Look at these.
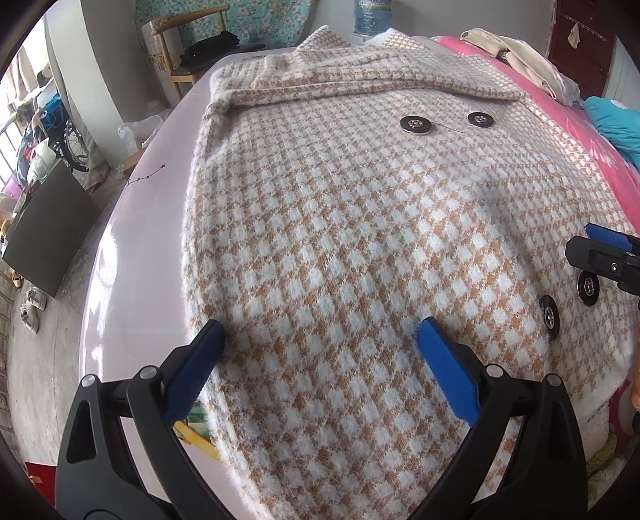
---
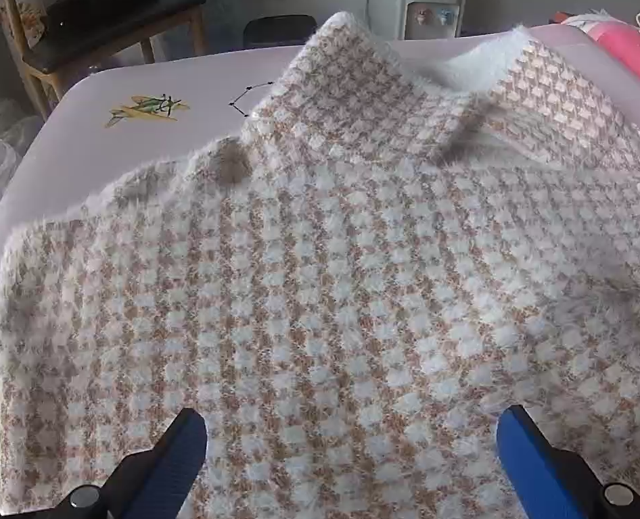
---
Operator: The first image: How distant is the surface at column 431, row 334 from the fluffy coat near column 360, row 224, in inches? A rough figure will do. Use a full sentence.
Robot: The distance of the fluffy coat near column 360, row 224 from the surface at column 431, row 334 is about 3 inches.
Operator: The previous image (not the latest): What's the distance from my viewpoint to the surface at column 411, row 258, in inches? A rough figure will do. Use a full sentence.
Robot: Looking through the camera, the surface at column 411, row 258 is about 5 inches away.
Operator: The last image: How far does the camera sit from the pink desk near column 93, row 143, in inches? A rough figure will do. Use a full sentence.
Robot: Relative to the camera, the pink desk near column 93, row 143 sits at a depth of 11 inches.
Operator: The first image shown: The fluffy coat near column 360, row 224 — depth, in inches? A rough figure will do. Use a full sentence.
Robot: By my estimate, the fluffy coat near column 360, row 224 is 5 inches from the camera.
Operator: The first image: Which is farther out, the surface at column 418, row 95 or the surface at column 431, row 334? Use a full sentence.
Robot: For the surface at column 418, row 95 versus the surface at column 431, row 334, the deeper object is the surface at column 418, row 95.
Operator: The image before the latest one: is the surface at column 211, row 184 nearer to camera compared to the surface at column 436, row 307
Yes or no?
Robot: No.
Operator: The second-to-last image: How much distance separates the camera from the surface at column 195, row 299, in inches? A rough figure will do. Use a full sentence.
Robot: The camera's distance to the surface at column 195, row 299 comes out to 4 inches.
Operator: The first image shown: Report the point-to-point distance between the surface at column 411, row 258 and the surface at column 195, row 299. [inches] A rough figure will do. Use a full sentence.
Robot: Measured in 3D, the distance from the surface at column 411, row 258 to the surface at column 195, row 299 is 4 inches.
